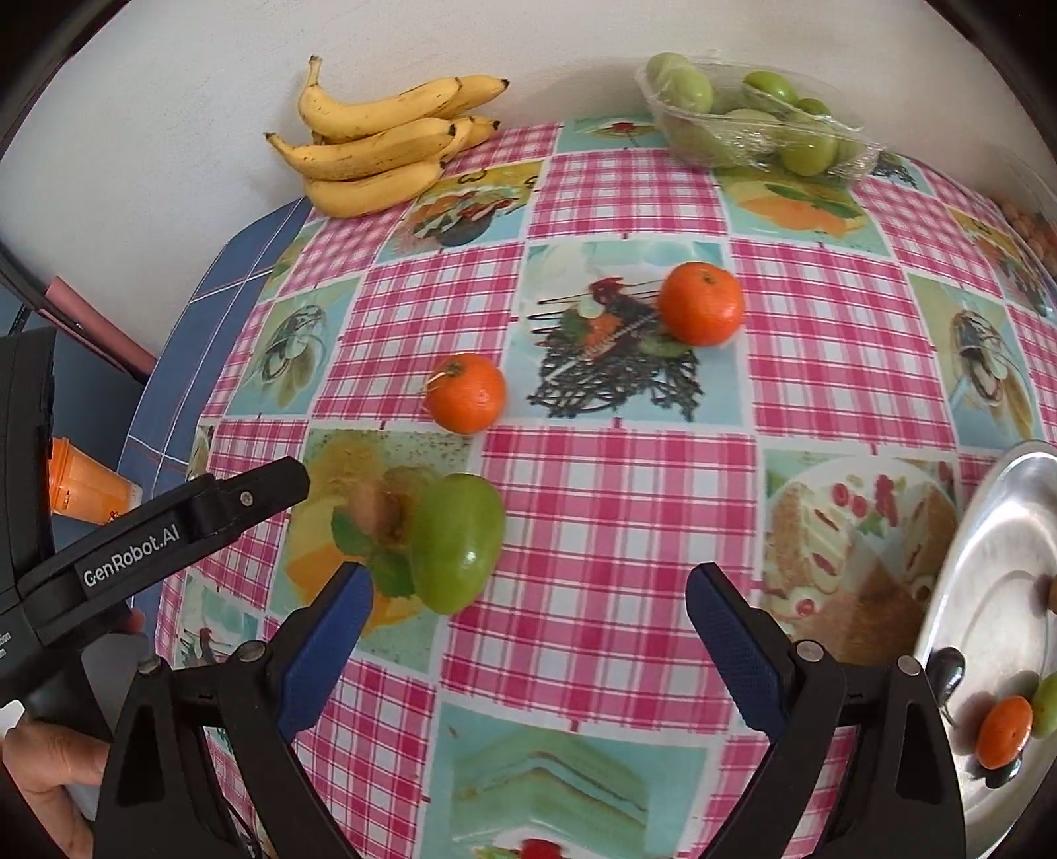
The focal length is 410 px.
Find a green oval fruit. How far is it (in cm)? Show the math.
Position in the image: (460, 520)
Edges: (410, 536), (500, 551)
Span in pixels = sqrt((500 - 410)^2 + (551 - 536)^2) = 91 px
Actual span: about 3.5 cm
Depth = focal length * actual span / span in pixels = 410 * 3.5 / 91 = 15.8 cm
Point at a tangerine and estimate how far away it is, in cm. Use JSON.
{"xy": [699, 302], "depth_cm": 15.1}
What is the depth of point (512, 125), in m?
0.307
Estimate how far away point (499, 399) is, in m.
0.177
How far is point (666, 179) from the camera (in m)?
0.225
